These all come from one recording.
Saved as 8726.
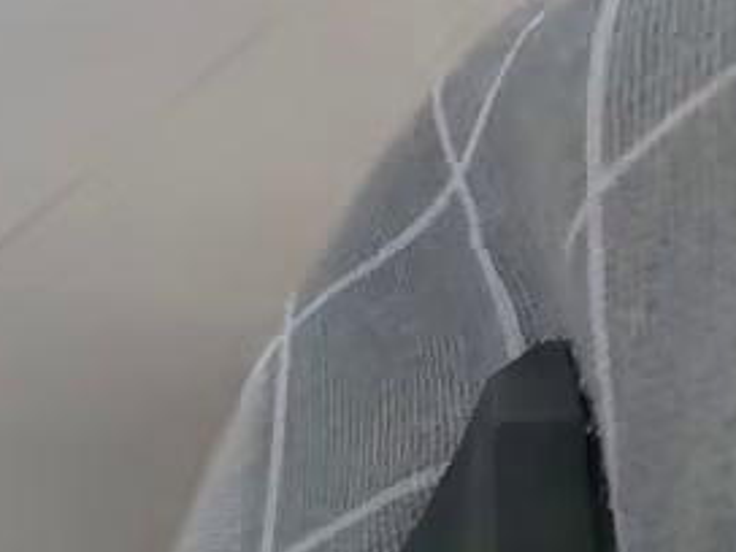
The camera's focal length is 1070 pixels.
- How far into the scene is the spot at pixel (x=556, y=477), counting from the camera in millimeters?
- ~68 millimeters
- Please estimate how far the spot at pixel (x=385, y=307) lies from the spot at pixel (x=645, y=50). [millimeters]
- ~52 millimeters
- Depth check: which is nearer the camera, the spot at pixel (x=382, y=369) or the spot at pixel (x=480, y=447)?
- the spot at pixel (x=480, y=447)
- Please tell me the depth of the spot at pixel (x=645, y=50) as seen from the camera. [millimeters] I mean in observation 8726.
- ~81 millimeters
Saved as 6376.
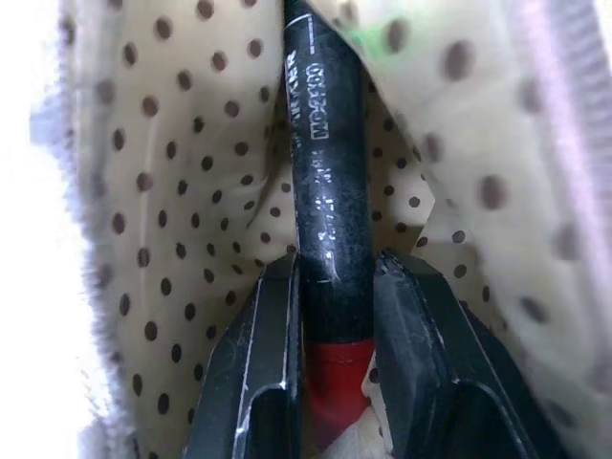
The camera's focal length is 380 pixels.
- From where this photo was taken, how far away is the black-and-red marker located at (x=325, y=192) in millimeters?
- ~89 millimeters
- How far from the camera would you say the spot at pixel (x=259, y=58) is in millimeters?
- ~90 millimeters
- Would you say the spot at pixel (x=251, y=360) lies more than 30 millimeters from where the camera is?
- yep
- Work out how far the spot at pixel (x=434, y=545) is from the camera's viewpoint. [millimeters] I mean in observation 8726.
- ~69 millimeters
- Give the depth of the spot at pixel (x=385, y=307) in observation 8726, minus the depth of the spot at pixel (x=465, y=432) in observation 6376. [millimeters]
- 63 millimeters
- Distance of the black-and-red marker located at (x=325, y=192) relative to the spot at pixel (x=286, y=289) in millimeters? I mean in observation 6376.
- ~26 millimeters
